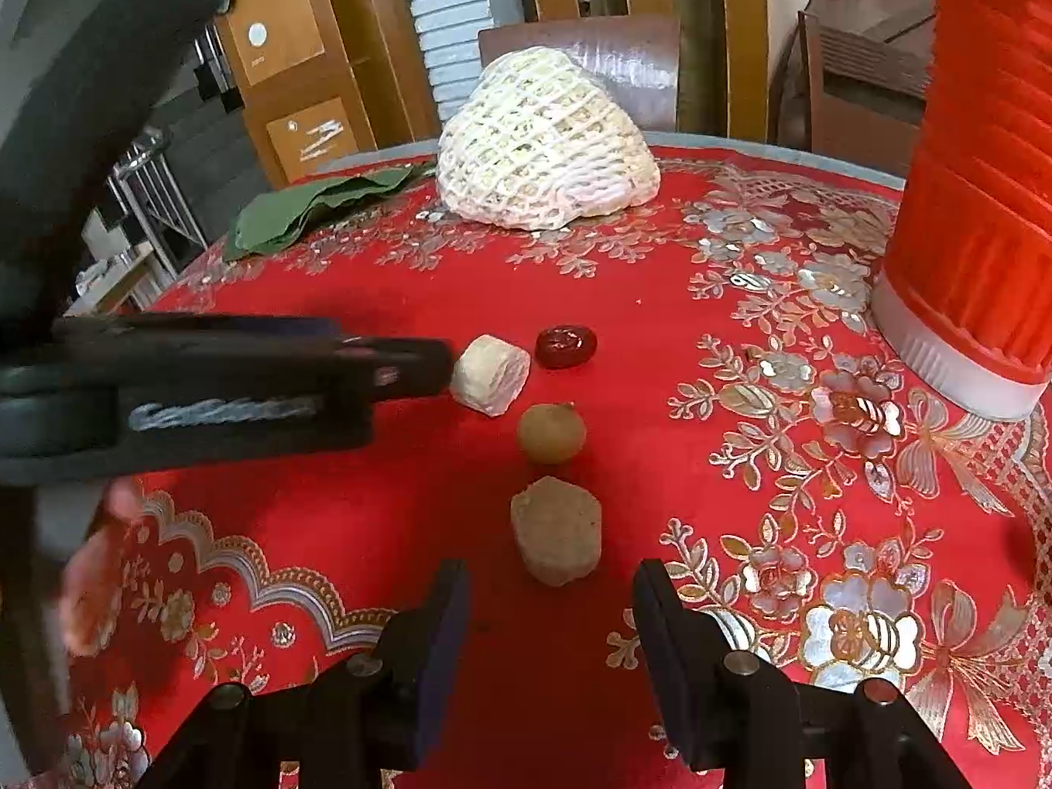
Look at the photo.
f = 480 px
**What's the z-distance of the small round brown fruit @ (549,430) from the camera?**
17.4cm

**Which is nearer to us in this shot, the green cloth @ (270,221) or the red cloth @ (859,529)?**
The red cloth

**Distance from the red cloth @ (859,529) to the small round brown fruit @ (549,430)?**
12.5cm

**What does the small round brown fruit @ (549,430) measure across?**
2.5cm

